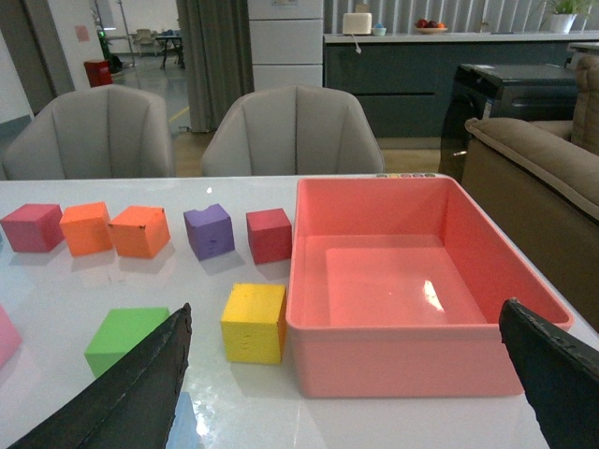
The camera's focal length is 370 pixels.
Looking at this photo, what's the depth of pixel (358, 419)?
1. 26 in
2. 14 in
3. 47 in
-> 2. 14 in
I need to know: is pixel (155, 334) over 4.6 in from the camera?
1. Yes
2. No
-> 2. No
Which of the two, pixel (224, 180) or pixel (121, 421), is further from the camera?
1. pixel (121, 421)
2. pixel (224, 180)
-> 2. pixel (224, 180)
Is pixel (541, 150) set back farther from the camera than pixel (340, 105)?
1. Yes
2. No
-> 1. Yes
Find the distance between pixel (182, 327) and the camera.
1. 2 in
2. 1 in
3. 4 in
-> 3. 4 in
